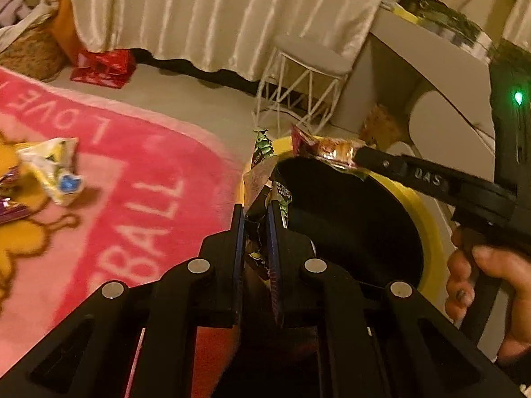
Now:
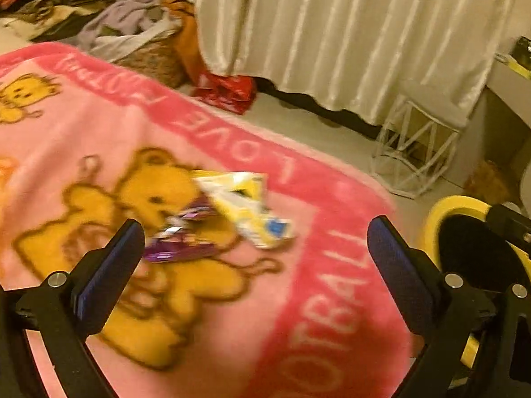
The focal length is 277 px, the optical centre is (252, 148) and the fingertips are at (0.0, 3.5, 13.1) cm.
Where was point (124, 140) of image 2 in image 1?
out of view
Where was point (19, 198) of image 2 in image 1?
out of view
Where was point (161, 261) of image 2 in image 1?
out of view
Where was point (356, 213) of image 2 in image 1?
[166, 164]
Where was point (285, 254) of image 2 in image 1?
[84, 209]
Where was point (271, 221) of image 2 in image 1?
[63, 179]
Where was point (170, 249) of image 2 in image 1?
out of view
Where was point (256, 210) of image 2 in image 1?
[51, 170]
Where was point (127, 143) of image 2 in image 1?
out of view
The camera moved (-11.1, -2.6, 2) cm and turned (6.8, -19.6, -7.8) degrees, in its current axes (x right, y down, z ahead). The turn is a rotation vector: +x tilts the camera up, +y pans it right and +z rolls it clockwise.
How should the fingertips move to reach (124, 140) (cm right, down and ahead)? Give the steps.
Same point in image 1: out of view, so can't triangulate
Estimated depth ≈ 29.2 cm
Right of the camera ≈ -14.6 cm
Down from the camera ≈ -0.9 cm
Offset = (right, down, depth) − fingertips = (-14.6, -0.9, 29.2) − (0.0, 3.5, 13.1) = (-14.6, -4.4, 16.1) cm
Between the fingers? no
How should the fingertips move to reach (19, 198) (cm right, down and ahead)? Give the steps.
Same point in image 1: out of view, so can't triangulate
Estimated depth ≈ 18.7 cm
Right of the camera ≈ -21.8 cm
Down from the camera ≈ 4.7 cm
Offset = (right, down, depth) − fingertips = (-21.8, 4.7, 18.7) − (0.0, 3.5, 13.1) = (-21.8, 1.2, 5.6) cm
Between the fingers? no
